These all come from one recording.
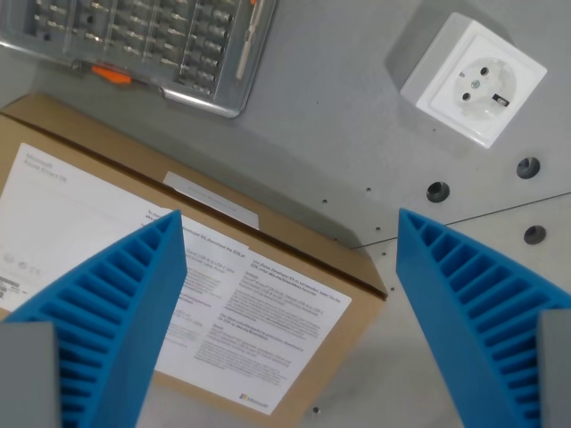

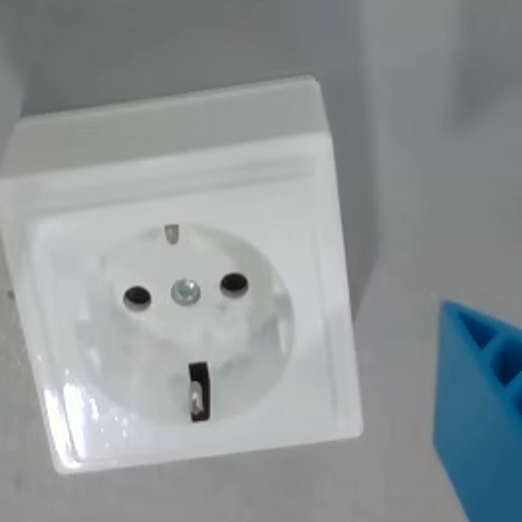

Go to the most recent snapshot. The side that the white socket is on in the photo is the left.
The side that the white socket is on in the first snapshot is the right.
